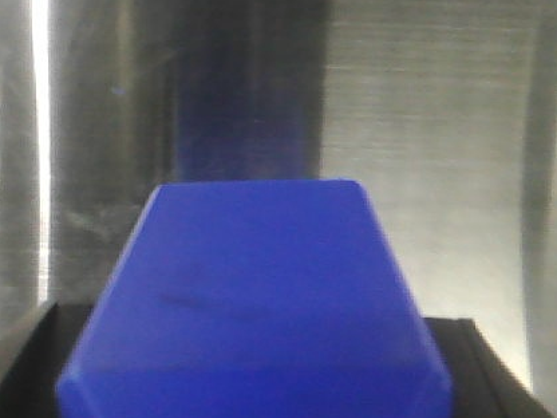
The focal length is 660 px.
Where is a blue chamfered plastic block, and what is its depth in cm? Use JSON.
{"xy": [256, 385], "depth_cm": 7.3}
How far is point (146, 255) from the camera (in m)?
0.097
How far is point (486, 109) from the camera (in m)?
0.183
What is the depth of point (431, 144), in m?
0.184
